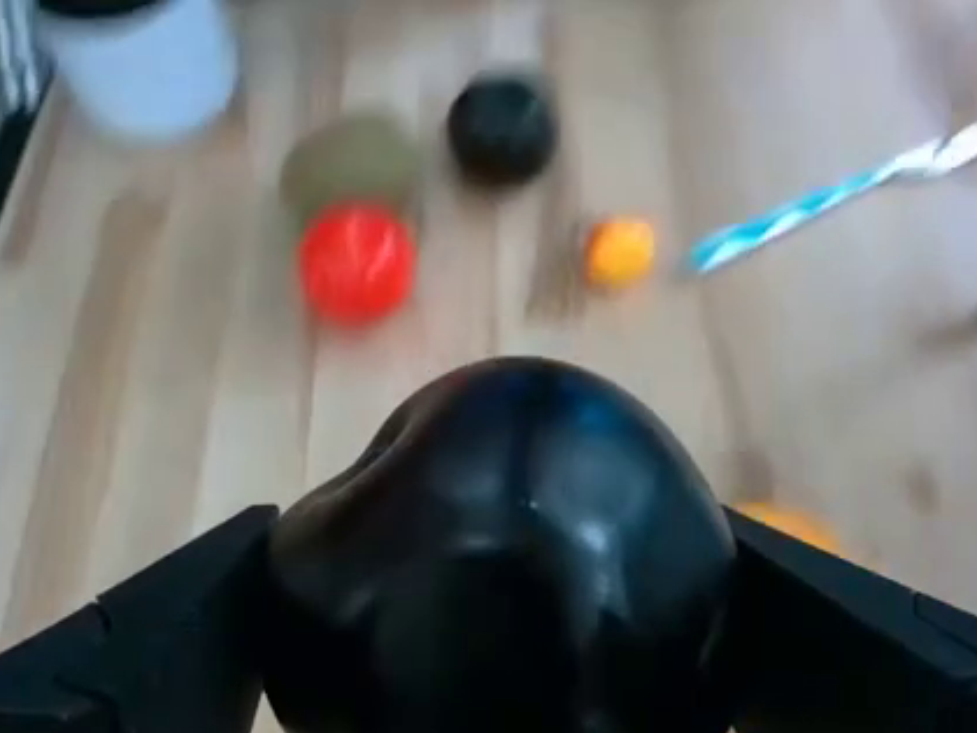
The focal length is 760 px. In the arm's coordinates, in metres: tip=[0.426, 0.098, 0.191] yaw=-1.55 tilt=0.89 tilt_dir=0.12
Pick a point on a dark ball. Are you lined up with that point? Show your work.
Dark ball: pixel (498, 592)
Spot straight below the gripper: (501, 545)
Error right in the picture ≈ 0.001 m
Error up in the picture ≈ -0.016 m
Picture right, in the arm's axes = (cos(yaw), sin(yaw)) = (cos(-1.55), sin(-1.55)) = (0.021, -1.000)
Picture up, in the arm's axes = (-sin(yaw), cos(yaw)) = (1.000, 0.021)
Move = error right × picture right + error up × picture up = 0.001 × (0.021, -1.000) + (-0.016) × (1.000, 0.021) = (-0.016, -0.001) m
Goal = tip + move = (0.426, 0.098) + (-0.016, -0.001) = (0.410, 0.097) m
Length of the move = √((-0.016)² + (-0.001)²) = 0.016 m
Lined up (within 0.02 m)? 0.016 < 0.02, so yes
